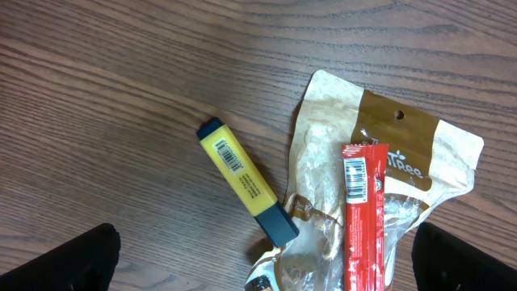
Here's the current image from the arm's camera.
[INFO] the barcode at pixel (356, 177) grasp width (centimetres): 1.5
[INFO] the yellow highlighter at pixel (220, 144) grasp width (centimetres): 2.5
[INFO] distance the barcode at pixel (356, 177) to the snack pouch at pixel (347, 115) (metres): 0.049
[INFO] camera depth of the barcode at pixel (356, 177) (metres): 0.187
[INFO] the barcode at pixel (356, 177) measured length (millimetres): 32
